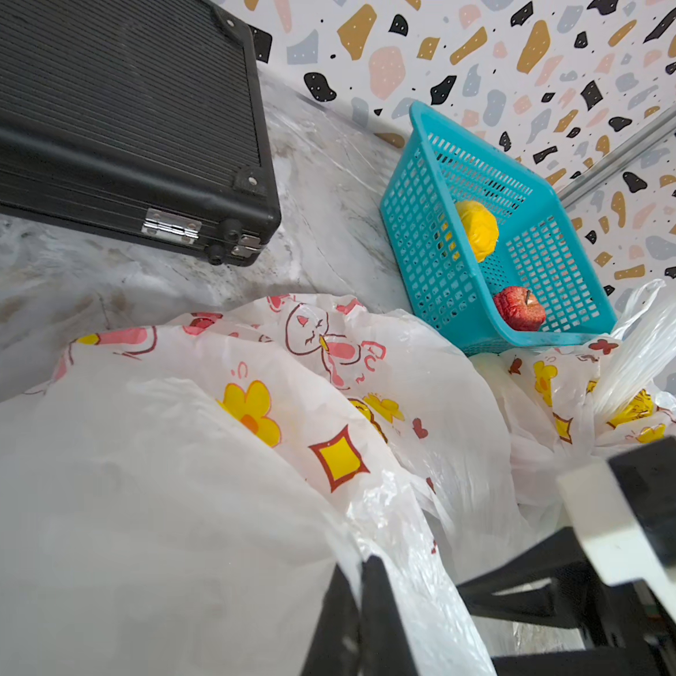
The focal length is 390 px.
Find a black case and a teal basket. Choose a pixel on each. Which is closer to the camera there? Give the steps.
Black case: pixel (75, 112), depth: about 20.6 cm
Teal basket: pixel (459, 294), depth: about 35.8 cm
Compare the depths: 20.6 < 35.8
Answer: black case
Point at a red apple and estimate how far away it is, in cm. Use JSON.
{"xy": [517, 304], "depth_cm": 48.9}
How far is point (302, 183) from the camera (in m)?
0.396
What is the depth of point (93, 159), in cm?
20.4
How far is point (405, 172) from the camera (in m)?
0.408
